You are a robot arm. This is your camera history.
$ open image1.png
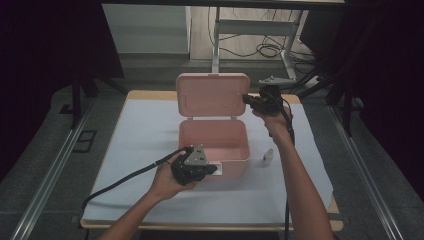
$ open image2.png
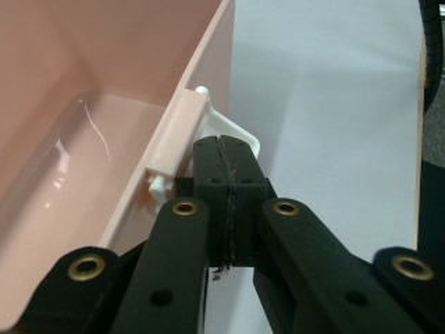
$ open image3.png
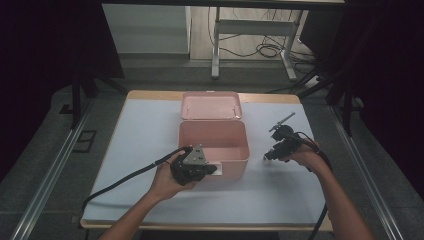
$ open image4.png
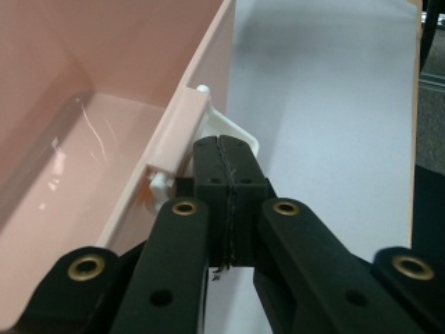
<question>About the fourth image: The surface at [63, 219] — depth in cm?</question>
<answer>approx. 20.6 centimeters</answer>
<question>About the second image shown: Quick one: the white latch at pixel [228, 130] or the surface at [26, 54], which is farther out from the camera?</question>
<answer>the surface at [26, 54]</answer>
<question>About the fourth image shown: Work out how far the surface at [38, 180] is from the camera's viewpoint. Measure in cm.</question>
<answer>approx. 22.1 centimeters</answer>
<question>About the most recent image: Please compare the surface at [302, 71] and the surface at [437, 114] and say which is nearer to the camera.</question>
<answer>the surface at [302, 71]</answer>
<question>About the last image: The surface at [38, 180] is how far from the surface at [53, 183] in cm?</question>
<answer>approx. 1.3 centimeters</answer>
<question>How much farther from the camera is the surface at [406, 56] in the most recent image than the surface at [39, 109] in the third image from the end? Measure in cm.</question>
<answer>7.3 centimeters</answer>
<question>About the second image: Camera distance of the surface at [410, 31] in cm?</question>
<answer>approx. 31.6 centimeters</answer>
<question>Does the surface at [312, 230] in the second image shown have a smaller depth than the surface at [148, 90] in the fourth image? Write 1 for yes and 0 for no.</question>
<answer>1</answer>
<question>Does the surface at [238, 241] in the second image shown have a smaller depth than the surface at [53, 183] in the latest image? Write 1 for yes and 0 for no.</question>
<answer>1</answer>
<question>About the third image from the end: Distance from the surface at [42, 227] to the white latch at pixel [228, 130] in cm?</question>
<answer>approx. 17.4 centimeters</answer>
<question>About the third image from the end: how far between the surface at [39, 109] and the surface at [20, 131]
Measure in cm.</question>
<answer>approx. 2.5 centimeters</answer>
